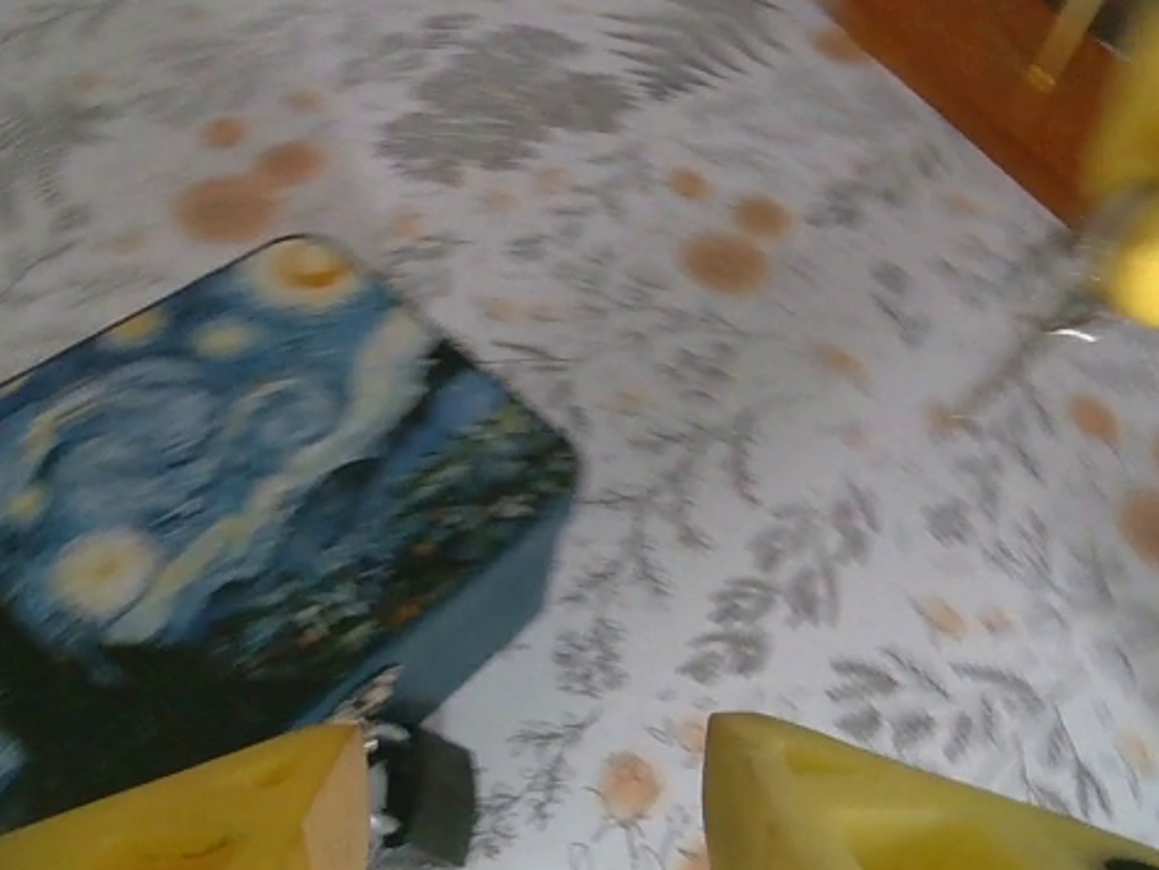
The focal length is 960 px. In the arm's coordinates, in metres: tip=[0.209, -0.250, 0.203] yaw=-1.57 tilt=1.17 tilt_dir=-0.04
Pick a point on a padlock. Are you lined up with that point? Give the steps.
Padlock: pixel (423, 790)
Going straight down, the gripper lands: below the image
Gap right in the image ≈ -0.013 m
Gap up in the image ≈ 0.053 m
Image right, in the arm's axes = (cos(yaw), sin(yaw)) = (cos(-1.57), sin(-1.57)) = (0.001, -1.000)
Image up, in the arm's axes = (-sin(yaw), cos(yaw)) = (1.000, 0.001)
Move = gap right * image right + gap up * image up = -0.013 * (0.001, -1.000) + 0.053 * (1.000, 0.001) = (0.053, 0.013) m
New position = tip + move = (0.209, -0.250) + (0.053, 0.013) = (0.262, -0.237) m
Length of the move = sqrt(0.053^2 + 0.013^2) = 0.055 m
Lined up (within 0.02 m)? 0.055 >= 0.02, so no
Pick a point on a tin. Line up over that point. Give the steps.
Tin: pixel (146, 539)
Going straight down, the gripper lands: below the image
Gap right in the image ≈ -0.083 m
Gap up in the image ≈ 0.094 m
Image right, in the arm's axes = (cos(yaw), sin(yaw)) = (cos(-1.57), sin(-1.57)) = (0.001, -1.000)
Image up, in the arm's axes = (-sin(yaw), cos(yaw)) = (1.000, 0.001)
Move = gap right * image right + gap up * image up = -0.083 * (0.001, -1.000) + 0.094 * (1.000, 0.001) = (0.094, 0.083) m
New position = tip + move = (0.209, -0.250) + (0.094, 0.083) = (0.303, -0.167) m
Length of the move = sqrt(0.094^2 + 0.083^2) = 0.125 m
Lined up before moving (within 0.02 m)? 0.125 >= 0.02, so no
